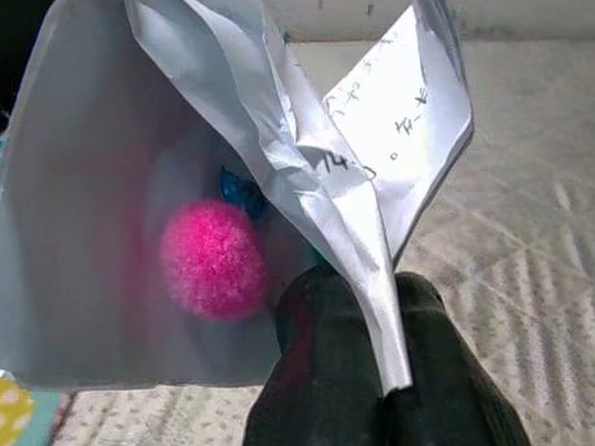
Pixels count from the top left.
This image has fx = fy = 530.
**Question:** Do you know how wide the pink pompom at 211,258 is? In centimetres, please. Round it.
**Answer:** Around 2 centimetres, I'd say.

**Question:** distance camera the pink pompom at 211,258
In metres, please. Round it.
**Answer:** Estimated at 0.10 metres.

